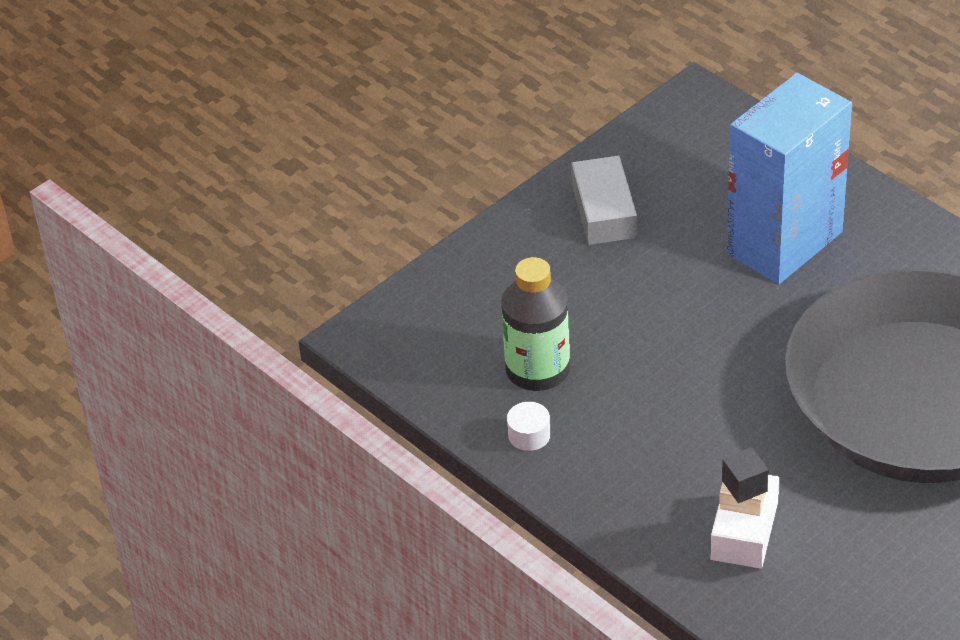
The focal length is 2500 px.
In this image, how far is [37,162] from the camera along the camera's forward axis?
390.3cm

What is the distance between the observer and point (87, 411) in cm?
213.9

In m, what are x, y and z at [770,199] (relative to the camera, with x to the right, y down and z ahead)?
(0.262, -0.108, 2.254)

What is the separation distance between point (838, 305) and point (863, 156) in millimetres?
1605

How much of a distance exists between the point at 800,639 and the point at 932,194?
5.974ft

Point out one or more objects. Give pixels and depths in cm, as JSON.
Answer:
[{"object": "cap", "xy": [528, 426], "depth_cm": 218.1}, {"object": "block", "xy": [745, 532], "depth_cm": 207.0}]

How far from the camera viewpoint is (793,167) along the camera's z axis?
2225 mm

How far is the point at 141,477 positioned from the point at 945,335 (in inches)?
28.71

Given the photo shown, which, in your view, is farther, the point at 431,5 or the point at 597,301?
the point at 431,5

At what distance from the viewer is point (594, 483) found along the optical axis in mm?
2162

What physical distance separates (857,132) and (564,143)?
45.1 cm

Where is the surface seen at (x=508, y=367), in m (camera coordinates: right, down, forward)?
(0.026, 0.043, 2.242)

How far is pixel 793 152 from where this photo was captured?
2212 mm

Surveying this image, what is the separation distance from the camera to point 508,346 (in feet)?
7.282

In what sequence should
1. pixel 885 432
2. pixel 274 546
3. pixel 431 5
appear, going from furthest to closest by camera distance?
pixel 431 5 → pixel 885 432 → pixel 274 546

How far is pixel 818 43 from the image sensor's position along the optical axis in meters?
4.008

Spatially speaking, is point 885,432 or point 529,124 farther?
point 529,124

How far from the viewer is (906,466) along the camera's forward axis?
6.886ft
